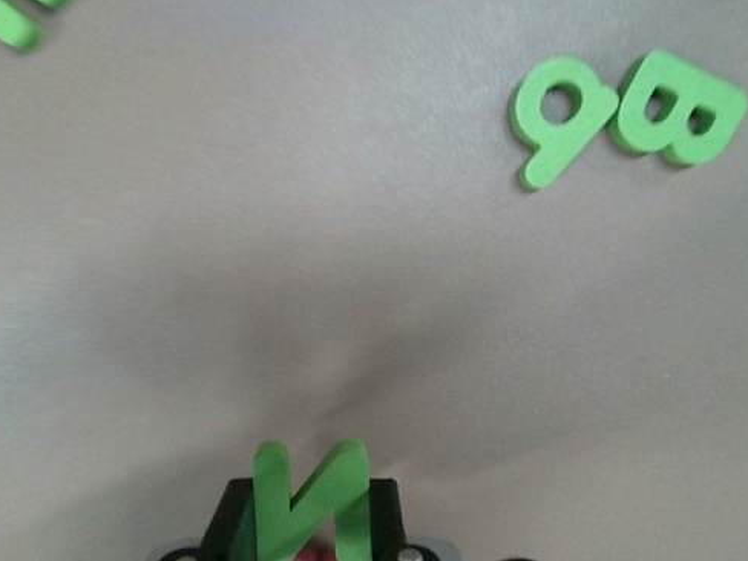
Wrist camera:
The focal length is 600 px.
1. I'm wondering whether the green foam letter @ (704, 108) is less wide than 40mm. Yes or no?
yes
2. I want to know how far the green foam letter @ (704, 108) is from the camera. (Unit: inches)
Its depth is about 6.2in.
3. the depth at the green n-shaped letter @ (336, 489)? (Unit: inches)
5.9in from the camera.
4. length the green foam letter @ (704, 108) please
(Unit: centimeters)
3.2cm or so.
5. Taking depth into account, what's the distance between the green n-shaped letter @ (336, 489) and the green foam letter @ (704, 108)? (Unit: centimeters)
Roughly 13.9cm in a straight line.
